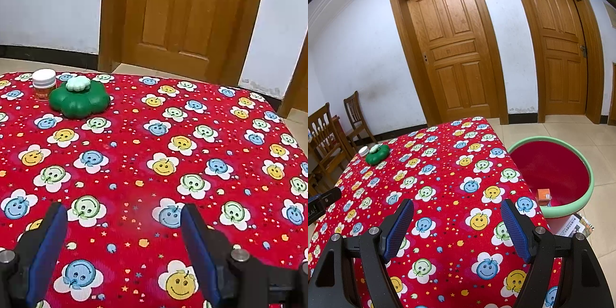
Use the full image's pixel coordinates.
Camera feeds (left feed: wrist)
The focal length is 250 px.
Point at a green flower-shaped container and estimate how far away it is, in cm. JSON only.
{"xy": [80, 102], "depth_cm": 35.7}
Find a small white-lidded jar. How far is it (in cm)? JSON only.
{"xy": [43, 83], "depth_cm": 37.3}
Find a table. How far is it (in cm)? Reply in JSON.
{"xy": [129, 135], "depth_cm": 33.9}
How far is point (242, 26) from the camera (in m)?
1.273
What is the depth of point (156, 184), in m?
0.273
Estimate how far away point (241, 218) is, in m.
0.244
